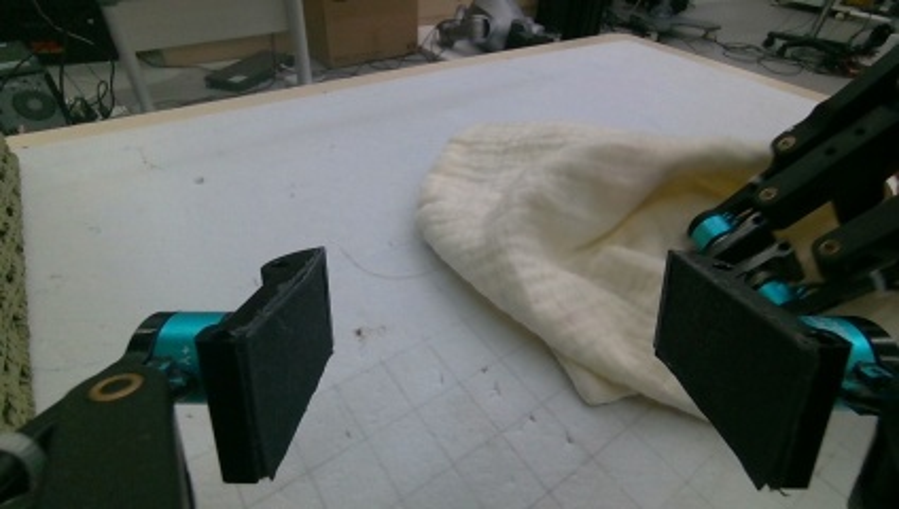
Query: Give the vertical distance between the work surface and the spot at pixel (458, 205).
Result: 1.8 cm
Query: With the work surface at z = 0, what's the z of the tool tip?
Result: 7.0 cm
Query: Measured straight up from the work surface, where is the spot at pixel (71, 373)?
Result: 0.0 cm
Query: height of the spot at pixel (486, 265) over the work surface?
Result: 1.8 cm
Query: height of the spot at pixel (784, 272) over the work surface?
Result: 4.5 cm
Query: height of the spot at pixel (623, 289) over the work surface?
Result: 1.6 cm
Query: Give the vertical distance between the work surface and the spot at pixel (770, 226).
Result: 5.3 cm
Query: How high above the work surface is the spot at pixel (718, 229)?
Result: 4.6 cm
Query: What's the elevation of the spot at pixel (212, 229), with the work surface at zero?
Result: 0.0 cm
